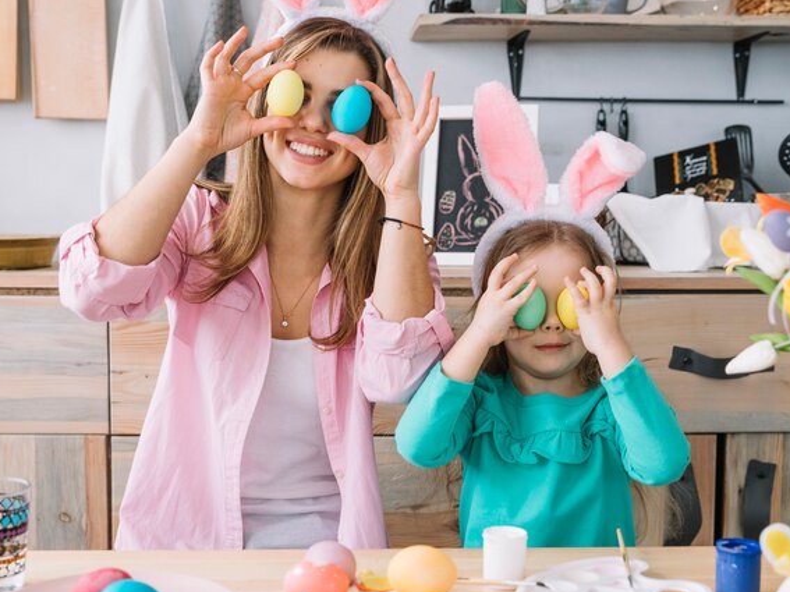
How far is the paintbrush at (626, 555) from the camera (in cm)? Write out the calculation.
Edges: (617, 528), (633, 588)
Real size across the view ≈ 5.9 cm
Apparent size = sqrt((633 - 617)^2 + (588 - 528)^2) = 62 px
Focal length ≈ 1060 px
Distance from the camera = focal length * real size / apparent size = 1060 * 5.9 / 62 = 100.9 cm
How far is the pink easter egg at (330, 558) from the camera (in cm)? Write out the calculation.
Edges: (305, 551), (356, 574)
Real size across the view ≈ 5.2 cm
Apparent size = sqrt((356 - 305)^2 + (574 - 551)^2) = 56 px
Distance from the camera = focal length * real size / apparent size = 1060 * 5.2 / 56 = 98.4 cm
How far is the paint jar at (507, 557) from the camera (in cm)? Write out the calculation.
Edges: (504, 525), (504, 582)
Real size across the view ≈ 5.5 cm
Apparent size = 582 - 525 = 57 px
Distance from the camera = focal length * real size / apparent size = 1060 * 5.5 / 57 = 102.3 cm
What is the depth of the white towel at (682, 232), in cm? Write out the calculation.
Edges: (608, 210), (759, 214)
Real size across the view ≈ 33.6 cm
Apparent size = sqrt((759 - 608)^2 + (214 - 210)^2) = 151 px
Distance from the camera = focal length * real size / apparent size = 1060 * 33.6 / 151 = 235.9 cm
